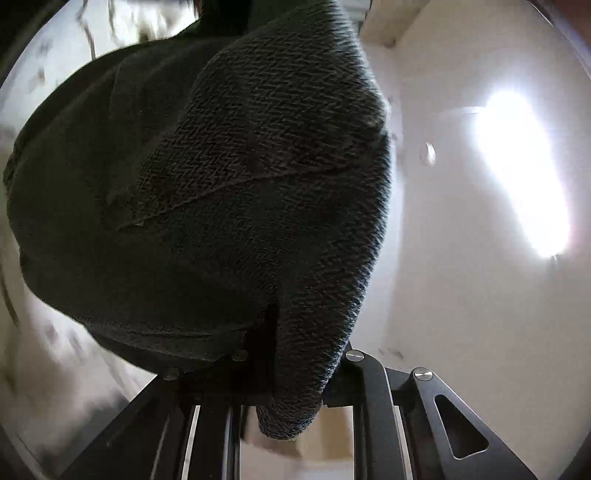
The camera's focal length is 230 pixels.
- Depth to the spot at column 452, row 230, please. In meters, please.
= 0.844
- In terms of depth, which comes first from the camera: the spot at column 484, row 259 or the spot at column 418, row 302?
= spot at column 484, row 259
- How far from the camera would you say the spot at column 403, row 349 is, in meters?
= 1.157
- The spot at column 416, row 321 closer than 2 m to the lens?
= yes
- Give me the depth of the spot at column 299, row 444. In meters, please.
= 0.873
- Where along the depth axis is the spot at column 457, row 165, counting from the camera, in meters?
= 0.763
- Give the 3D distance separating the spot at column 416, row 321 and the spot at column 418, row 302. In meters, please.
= 0.103
